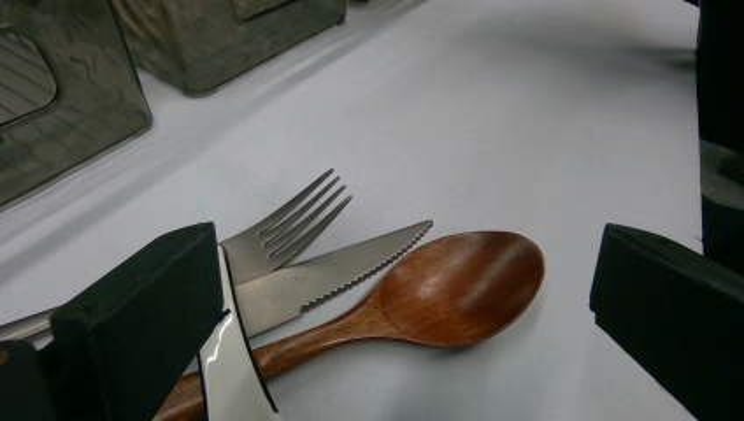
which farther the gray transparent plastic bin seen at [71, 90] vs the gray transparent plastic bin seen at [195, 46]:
gray transparent plastic bin seen at [195, 46]
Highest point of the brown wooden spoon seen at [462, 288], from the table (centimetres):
1.8
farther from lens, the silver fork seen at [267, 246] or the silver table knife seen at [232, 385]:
silver fork
